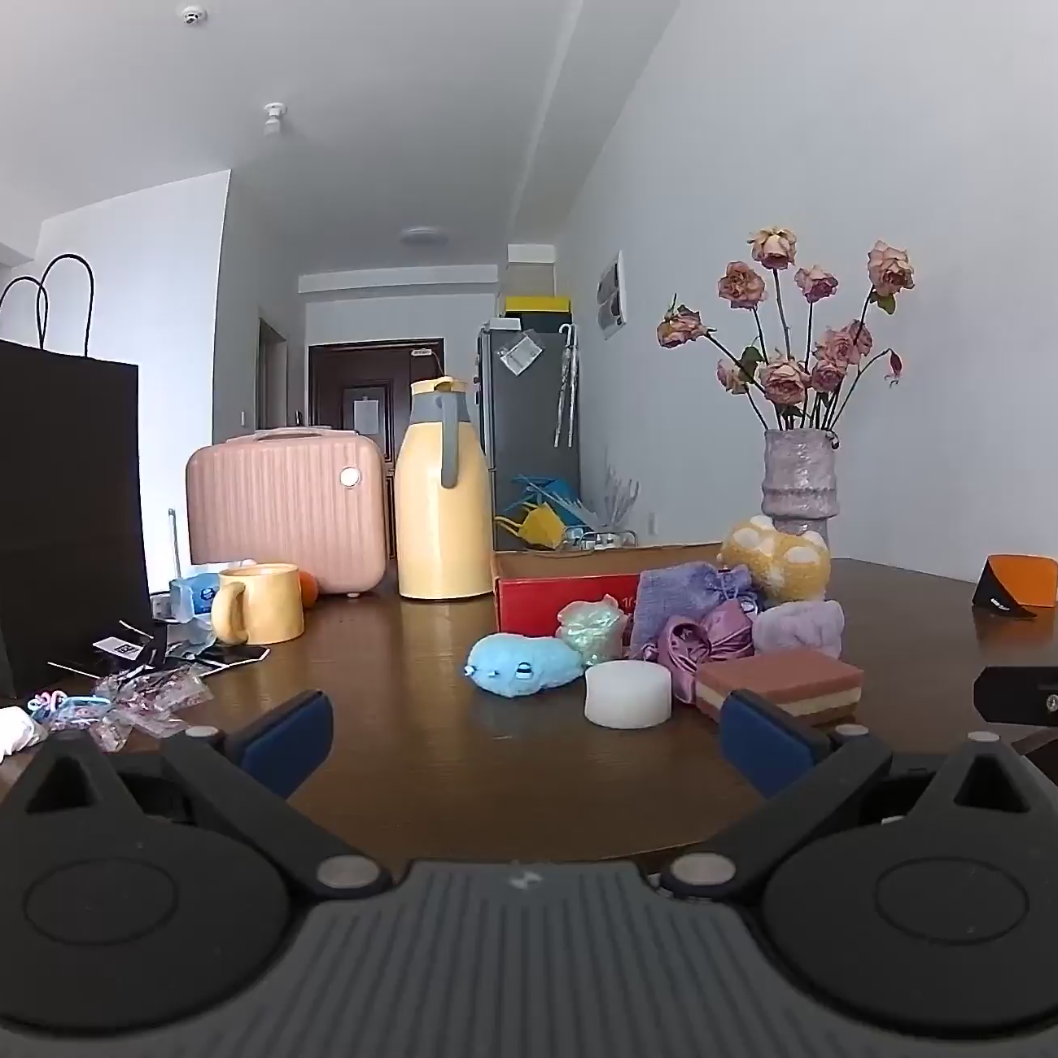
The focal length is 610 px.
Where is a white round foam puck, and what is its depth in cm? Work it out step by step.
Position in the image: (629, 696)
Edge pixels: (586, 694), (671, 694)
Span in the image = 671 - 586 = 85 px
Real span ≈ 5.7 cm
Distance from the camera = focal length × real span / span in the image = 610 × 5.7 / 85 = 40.9 cm
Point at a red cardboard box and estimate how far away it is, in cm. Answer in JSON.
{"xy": [534, 582], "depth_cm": 56.9}
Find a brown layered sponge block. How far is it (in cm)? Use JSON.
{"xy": [810, 684], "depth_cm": 35.2}
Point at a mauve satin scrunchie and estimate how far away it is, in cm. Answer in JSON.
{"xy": [724, 633], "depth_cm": 46.8}
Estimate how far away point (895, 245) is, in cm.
86.3
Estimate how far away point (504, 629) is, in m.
0.574
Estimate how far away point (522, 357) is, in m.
3.451
